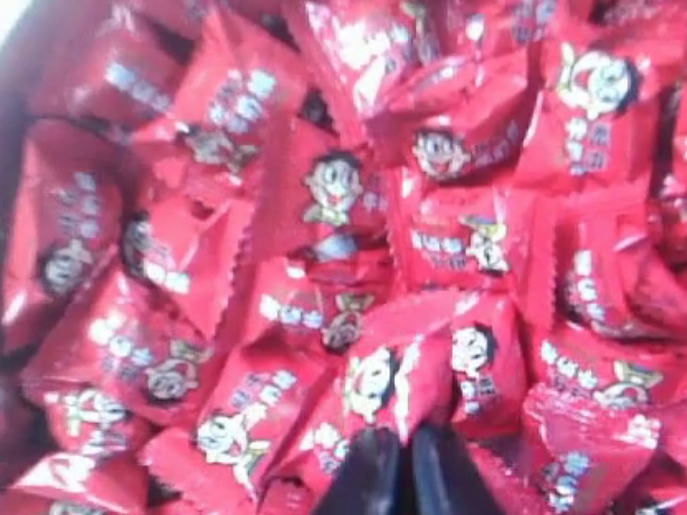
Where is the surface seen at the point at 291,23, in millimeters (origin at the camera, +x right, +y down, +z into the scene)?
(-10, -47, 165)

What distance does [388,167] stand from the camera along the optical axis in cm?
16.6

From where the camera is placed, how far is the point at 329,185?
16.2 centimetres

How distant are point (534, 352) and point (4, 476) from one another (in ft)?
0.38

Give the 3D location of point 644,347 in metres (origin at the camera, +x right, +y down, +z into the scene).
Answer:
(0.059, 0.018, 0.156)

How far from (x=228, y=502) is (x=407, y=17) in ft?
0.36

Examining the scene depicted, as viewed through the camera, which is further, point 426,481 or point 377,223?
point 377,223

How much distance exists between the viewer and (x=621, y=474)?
6.15 inches

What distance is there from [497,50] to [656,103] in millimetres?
34

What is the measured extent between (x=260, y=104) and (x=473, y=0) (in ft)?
0.16

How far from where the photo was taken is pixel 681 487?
161 mm

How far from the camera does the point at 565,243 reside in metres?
0.15

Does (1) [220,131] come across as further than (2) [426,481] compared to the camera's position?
Yes

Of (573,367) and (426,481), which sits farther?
(573,367)

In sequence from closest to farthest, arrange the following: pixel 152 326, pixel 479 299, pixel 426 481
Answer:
1. pixel 426 481
2. pixel 479 299
3. pixel 152 326

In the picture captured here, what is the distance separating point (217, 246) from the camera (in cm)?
17.2

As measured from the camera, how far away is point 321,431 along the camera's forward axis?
17.1 cm

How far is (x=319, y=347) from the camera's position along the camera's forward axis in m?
0.18

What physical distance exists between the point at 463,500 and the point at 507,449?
76 mm

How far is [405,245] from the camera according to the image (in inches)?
6.32

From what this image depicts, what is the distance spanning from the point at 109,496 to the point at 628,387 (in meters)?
0.11

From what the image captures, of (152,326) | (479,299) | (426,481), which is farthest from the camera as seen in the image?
(152,326)

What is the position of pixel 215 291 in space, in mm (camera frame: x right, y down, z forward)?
(-27, 7, 174)
